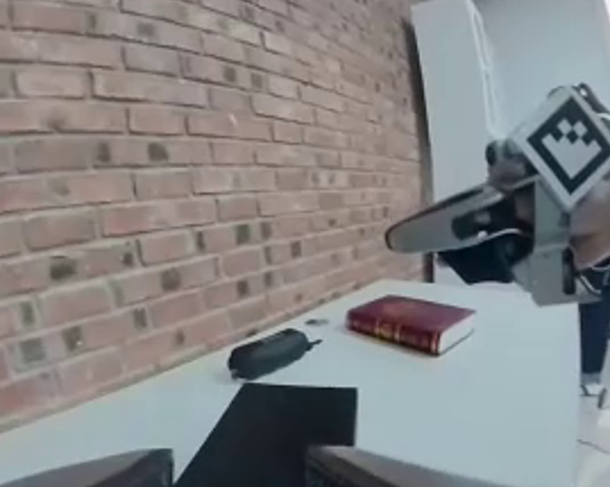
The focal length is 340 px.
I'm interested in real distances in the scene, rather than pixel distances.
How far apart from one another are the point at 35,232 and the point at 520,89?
2805 mm

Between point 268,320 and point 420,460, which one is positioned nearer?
point 420,460

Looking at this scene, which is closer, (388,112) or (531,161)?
(531,161)

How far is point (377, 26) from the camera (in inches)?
51.19

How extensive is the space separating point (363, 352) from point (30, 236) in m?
0.59

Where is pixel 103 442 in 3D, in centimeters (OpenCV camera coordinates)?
(-25.7, 26.4, 34.9)

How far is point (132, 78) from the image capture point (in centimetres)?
52.1

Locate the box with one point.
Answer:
(275,424)

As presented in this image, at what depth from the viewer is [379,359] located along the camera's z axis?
58.8 centimetres

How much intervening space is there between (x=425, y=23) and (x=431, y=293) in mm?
1243

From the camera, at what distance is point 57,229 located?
42.5cm

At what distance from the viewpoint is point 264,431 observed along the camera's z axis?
25.9 cm

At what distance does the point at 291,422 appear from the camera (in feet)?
0.89

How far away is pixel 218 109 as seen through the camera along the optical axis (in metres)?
0.68

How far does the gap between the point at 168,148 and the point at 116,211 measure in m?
0.16

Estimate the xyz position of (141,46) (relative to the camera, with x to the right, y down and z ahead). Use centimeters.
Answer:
(-27.9, -36.8, 53.2)

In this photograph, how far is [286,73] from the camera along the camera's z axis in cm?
85.1

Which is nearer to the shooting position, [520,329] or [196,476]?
[196,476]
